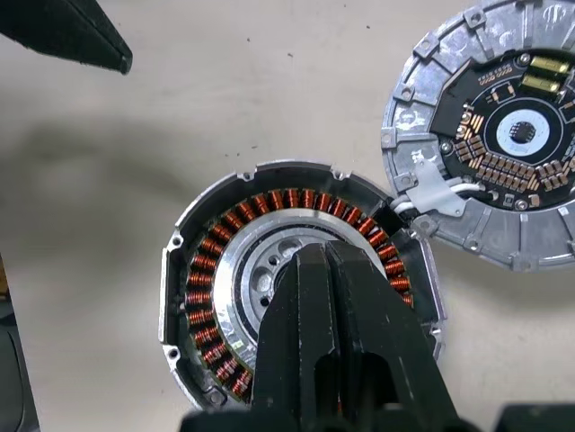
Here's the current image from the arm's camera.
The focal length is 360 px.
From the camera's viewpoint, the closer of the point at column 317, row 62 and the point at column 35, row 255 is the point at column 35, row 255.
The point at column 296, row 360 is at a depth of 6.1 cm.
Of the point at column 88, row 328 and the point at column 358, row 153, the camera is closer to the point at column 88, row 328.
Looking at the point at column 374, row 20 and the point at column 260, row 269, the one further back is the point at column 374, row 20.
